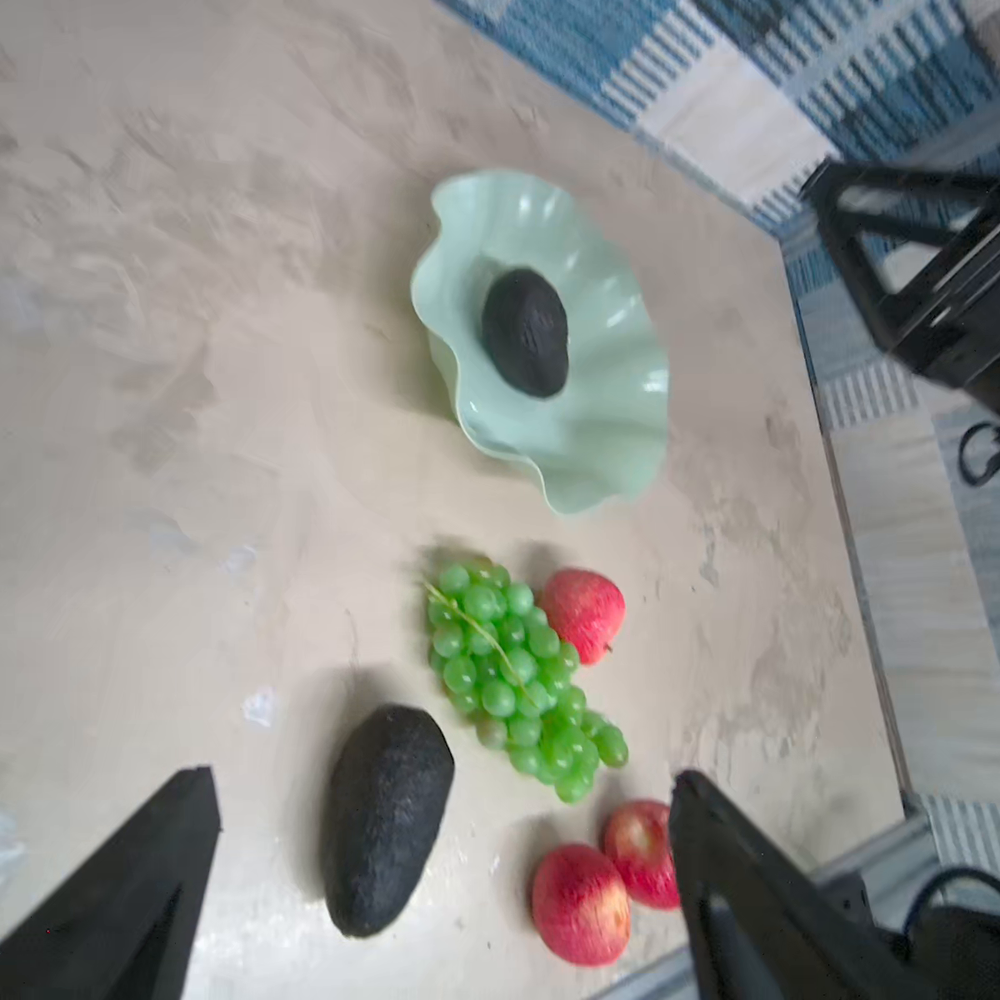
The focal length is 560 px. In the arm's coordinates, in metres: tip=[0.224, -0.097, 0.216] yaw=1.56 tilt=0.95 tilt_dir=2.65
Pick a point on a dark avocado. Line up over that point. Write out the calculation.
Dark avocado: pixel (395, 765)
Where the gripper would land: (188, 739)
Gap right in the image: about 0.081 m
Gap up in the image: about -0.011 m
Image right, in the arm's axes = (cos(yaw), sin(yaw)) = (cos(1.56), sin(1.56)) = (0.011, 1.000)
Image up, in the arm's axes = (-sin(yaw), cos(yaw)) = (-1.000, 0.011)
Move = gap right * image right + gap up * image up = 0.081 * (0.011, 1.000) + (-0.011) * (-1.000, 0.011) = (0.012, 0.081) m
Goal = tip + move = (0.224, -0.097) + (0.012, 0.081) = (0.236, -0.016) m
Distance to move = sqrt(0.012^2 + 0.081^2) = 0.082 m
Lined up already (within 0.02 m)? 0.082 >= 0.02, so no
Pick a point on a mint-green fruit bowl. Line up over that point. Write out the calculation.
Mint-green fruit bowl: pixel (589, 435)
Where the gripper would land: (188, 739)
Gap right in the image: about 0.257 m
Gap up in the image: about 0.195 m
Image right, in the arm's axes = (cos(yaw), sin(yaw)) = (cos(1.56), sin(1.56)) = (0.011, 1.000)
Image up, in the arm's axes = (-sin(yaw), cos(yaw)) = (-1.000, 0.011)
Move = gap right * image right + gap up * image up = 0.257 * (0.011, 1.000) + 0.195 * (-1.000, 0.011) = (-0.192, 0.259) m
Goal = tip + move = (0.224, -0.097) + (-0.192, 0.259) = (0.032, 0.162) m
Distance to move = sqrt((-0.192)^2 + 0.259^2) = 0.322 m
Lined up already (within 0.02 m)? 0.322 >= 0.02, so no
